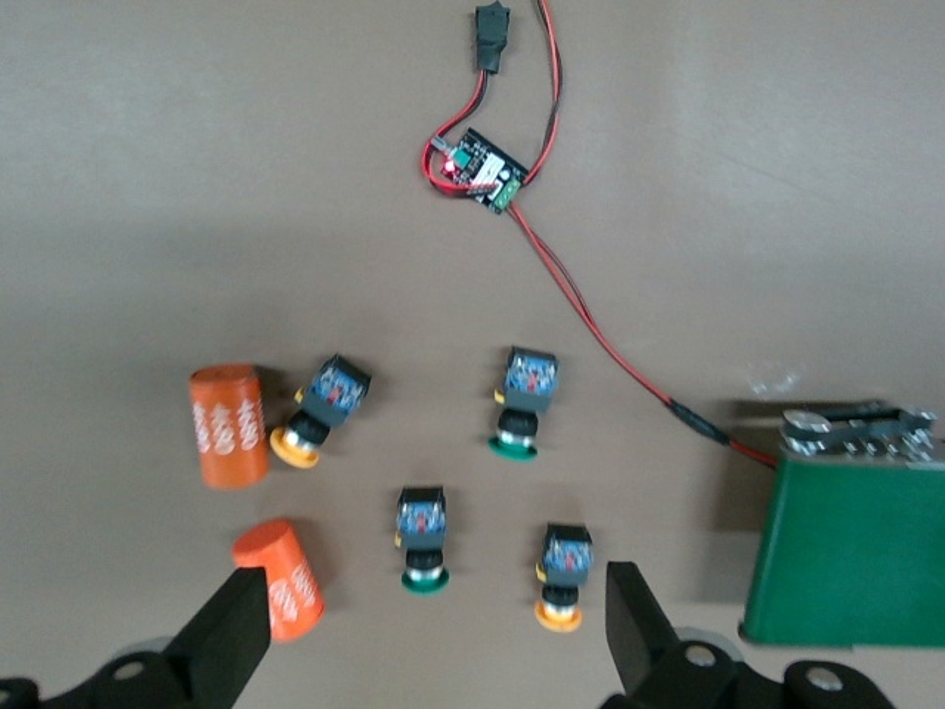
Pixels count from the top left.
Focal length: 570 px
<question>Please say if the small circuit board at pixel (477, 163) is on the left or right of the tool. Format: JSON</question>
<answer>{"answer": "right"}</answer>
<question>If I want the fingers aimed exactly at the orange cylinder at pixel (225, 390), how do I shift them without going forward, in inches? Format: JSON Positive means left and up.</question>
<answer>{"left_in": 6.4, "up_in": 0.9}</answer>
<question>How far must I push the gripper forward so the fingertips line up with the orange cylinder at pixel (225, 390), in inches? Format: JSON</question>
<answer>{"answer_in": 8.9}</answer>
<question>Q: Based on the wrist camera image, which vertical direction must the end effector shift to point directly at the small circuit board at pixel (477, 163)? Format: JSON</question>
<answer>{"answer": "up"}</answer>
